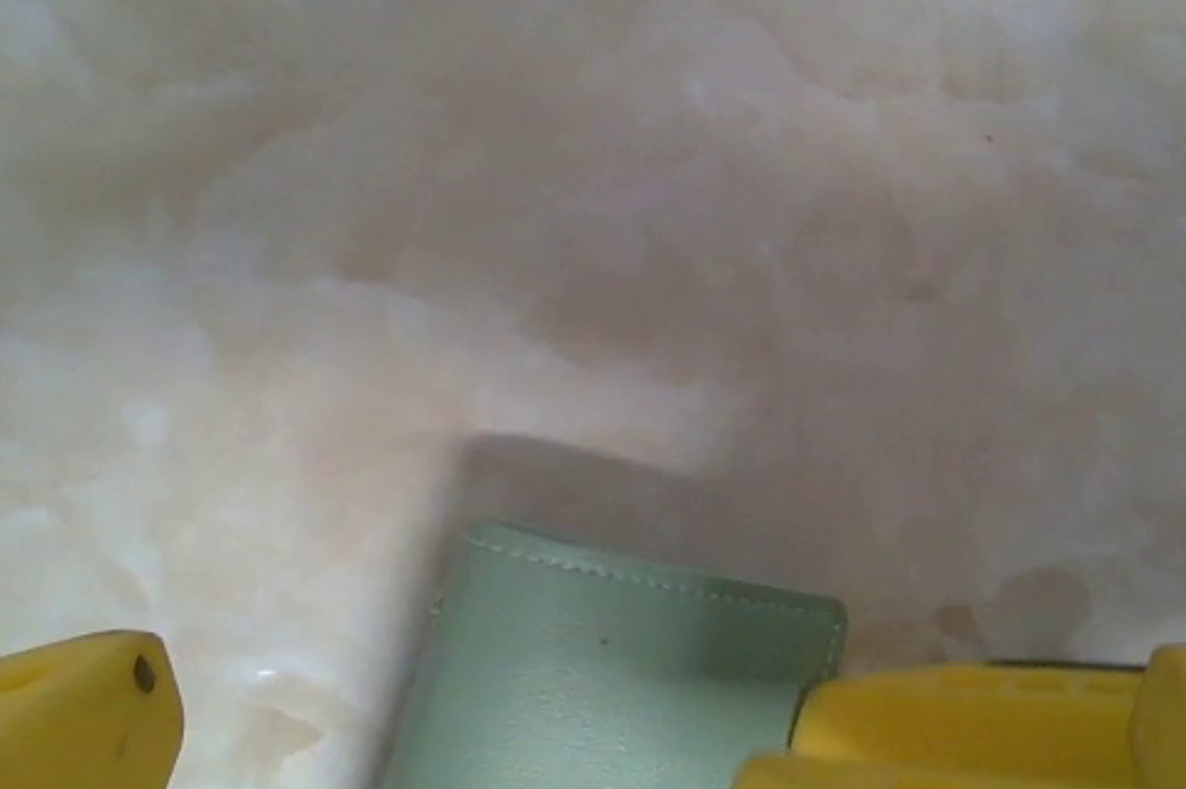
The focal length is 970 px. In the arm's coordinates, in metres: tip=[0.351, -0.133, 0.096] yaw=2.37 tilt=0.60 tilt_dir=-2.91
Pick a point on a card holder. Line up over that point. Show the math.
Card holder: at (591, 697)
Going straight down, the gripper lands at: (518, 569)
Error right in the picture ~ 0.012 m
Error up in the picture ~ -0.021 m
Picture right, in the arm's axes = (cos(yaw), sin(yaw)) = (cos(2.37), sin(2.37)) = (-0.717, 0.697)
Picture up, in the arm's axes = (-sin(yaw), cos(yaw)) = (-0.697, -0.717)
Move = error right * picture right + error up * picture up = 0.012 * (-0.717, 0.697) + (-0.021) * (-0.697, -0.717) = (0.006, 0.023) m
New position = tip + move = (0.351, -0.133) + (0.006, 0.023) = (0.357, -0.110) m
Distance to move = sqrt(0.006**2 + 0.023**2) = 0.024 m
Lined up before moving (within 0.02 m)? 0.024 >= 0.02, so no
